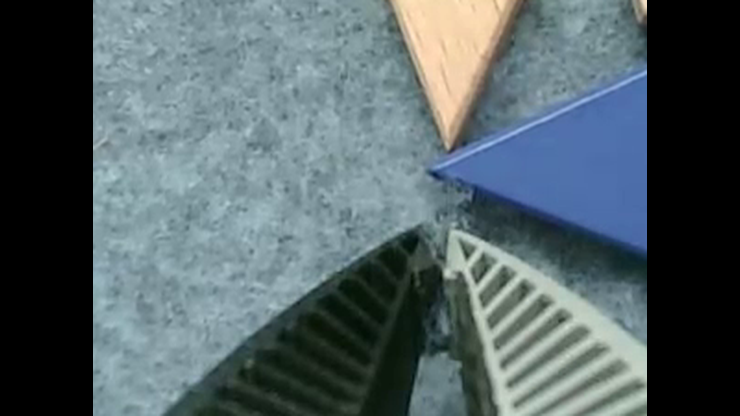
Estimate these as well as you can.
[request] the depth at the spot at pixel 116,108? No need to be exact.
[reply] About 6 inches from the camera.
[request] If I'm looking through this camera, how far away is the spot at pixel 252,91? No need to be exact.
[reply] Roughly 6 inches.
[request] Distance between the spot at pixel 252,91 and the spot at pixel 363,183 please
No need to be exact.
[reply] 1 inch or so.
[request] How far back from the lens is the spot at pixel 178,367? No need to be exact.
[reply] 6 inches, roughly.
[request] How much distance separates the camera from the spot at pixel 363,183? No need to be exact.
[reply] 6 inches.
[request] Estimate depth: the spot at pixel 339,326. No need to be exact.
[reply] 4 inches.
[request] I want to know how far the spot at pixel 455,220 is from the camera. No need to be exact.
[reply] Depth: 5 inches.
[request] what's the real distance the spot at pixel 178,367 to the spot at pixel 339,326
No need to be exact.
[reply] Estimated: 2 inches.
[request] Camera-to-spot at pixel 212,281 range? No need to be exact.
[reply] I'd estimate 6 inches.
